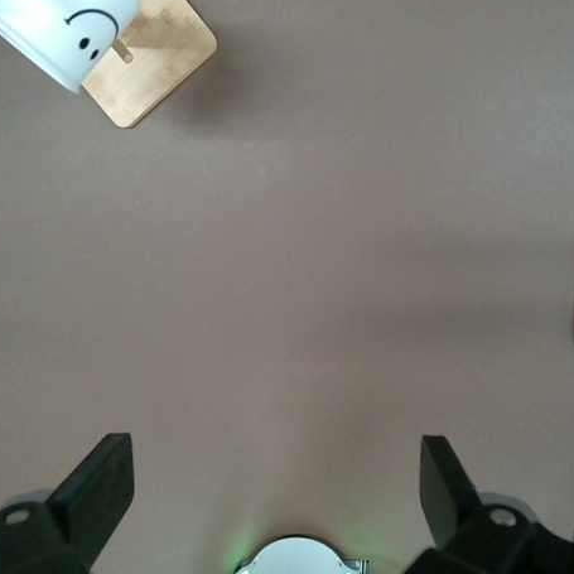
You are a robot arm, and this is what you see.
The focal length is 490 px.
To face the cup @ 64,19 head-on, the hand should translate 6.0 in left and 8.7 in up.
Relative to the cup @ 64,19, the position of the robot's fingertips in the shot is lower.
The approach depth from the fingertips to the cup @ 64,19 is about 7.1 in.
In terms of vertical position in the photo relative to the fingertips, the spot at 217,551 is further down.
